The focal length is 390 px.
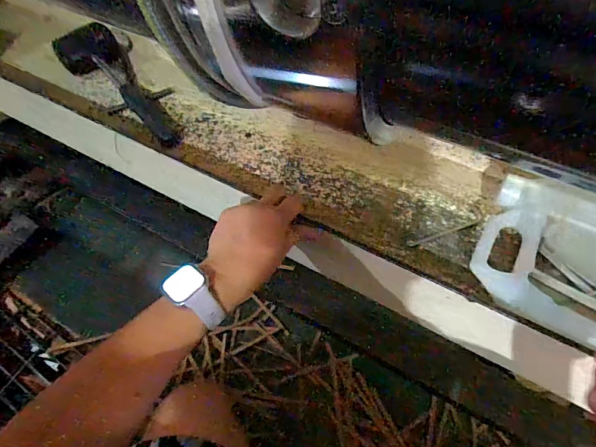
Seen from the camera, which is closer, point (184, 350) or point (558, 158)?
point (558, 158)

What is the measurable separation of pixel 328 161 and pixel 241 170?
0.121 m

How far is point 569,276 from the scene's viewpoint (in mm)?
415

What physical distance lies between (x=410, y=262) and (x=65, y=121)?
0.510 m

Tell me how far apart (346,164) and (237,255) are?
0.747 feet

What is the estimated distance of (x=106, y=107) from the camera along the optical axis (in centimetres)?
62.5

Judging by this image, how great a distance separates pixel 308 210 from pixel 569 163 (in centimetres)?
32.0

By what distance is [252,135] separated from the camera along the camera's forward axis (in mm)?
570

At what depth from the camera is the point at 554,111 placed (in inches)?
7.50

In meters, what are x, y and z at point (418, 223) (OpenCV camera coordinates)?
(0.147, 0.000, 0.473)

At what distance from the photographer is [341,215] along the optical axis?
0.485 metres

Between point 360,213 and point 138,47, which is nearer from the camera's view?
point 360,213

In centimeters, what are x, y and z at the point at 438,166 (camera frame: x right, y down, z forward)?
(18.8, -7.6, 52.1)

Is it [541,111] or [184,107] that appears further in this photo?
[184,107]

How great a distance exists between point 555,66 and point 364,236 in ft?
0.976

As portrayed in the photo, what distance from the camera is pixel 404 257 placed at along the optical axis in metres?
0.453

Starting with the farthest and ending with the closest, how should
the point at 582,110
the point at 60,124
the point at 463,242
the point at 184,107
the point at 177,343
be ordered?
the point at 184,107, the point at 60,124, the point at 463,242, the point at 177,343, the point at 582,110

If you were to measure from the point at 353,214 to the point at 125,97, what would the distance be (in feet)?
1.385

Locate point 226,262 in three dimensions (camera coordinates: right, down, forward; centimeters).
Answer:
(-7.1, 3.9, 38.9)

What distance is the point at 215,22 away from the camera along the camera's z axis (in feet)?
0.610

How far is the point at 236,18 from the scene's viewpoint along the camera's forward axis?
189 millimetres

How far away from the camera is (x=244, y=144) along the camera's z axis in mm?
562

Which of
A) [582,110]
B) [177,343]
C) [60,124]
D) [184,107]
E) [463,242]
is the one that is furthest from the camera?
[184,107]
